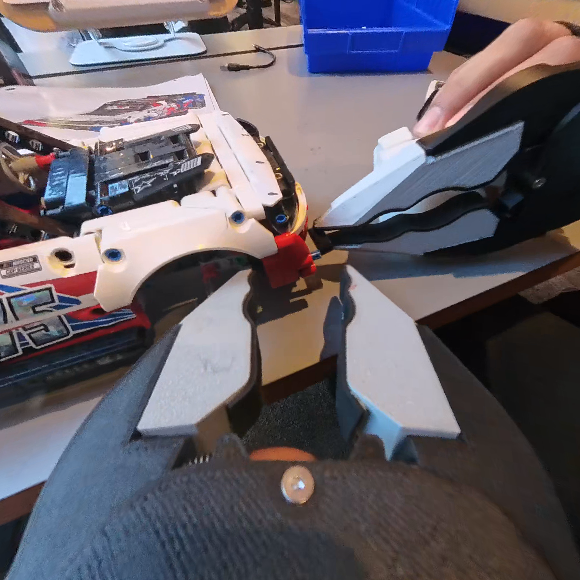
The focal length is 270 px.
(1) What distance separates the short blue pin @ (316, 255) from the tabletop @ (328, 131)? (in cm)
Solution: 22.5 cm
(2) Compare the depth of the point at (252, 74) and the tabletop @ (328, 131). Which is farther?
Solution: the point at (252, 74)
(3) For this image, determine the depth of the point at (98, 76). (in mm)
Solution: 441 mm
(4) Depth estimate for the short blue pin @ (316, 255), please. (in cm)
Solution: 15.2 cm
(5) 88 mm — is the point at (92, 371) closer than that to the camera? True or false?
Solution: false
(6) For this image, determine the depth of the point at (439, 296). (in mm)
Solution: 167 mm
